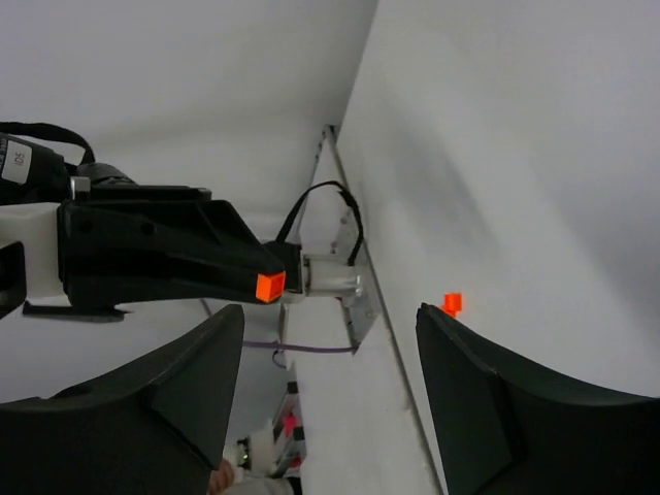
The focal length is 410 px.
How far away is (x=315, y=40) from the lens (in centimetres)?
68.8

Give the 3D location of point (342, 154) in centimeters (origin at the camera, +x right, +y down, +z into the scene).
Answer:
(0.9, -17.3, 71.4)

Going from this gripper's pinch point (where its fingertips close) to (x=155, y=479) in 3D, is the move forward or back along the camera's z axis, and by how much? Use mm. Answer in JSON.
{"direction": "back", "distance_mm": 75}

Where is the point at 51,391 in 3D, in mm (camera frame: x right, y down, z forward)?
(-980, 475, 1373)

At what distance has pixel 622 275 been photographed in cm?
23.3

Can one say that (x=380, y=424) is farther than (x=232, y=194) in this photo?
No

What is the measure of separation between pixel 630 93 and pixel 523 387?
23.7 centimetres

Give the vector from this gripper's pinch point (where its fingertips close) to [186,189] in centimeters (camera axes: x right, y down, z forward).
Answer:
(-10.2, -6.5, 13.0)

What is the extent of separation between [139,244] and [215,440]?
160 millimetres

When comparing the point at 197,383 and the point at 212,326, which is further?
the point at 212,326

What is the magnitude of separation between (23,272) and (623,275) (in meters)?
0.348

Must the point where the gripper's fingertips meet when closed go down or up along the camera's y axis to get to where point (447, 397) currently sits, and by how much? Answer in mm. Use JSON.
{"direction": "down", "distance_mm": 18}

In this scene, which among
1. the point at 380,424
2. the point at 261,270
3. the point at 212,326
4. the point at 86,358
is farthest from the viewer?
the point at 86,358

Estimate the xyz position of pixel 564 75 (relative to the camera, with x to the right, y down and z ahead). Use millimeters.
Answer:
(154, -120, 273)

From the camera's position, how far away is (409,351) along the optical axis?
47.3cm

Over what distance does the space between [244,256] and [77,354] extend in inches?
50.69

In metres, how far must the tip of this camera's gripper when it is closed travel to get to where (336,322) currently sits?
0.563

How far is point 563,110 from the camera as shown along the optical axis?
0.273m

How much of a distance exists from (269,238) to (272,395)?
0.915 metres

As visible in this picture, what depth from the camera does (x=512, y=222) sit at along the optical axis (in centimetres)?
31.9

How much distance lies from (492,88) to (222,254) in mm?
264

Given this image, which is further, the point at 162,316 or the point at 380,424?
the point at 162,316

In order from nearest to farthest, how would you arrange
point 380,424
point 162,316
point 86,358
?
point 380,424 < point 162,316 < point 86,358

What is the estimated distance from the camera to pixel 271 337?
1.395 meters

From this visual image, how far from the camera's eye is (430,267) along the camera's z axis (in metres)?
0.433

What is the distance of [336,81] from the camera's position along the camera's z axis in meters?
0.753

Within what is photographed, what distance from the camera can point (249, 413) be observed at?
70.08 inches
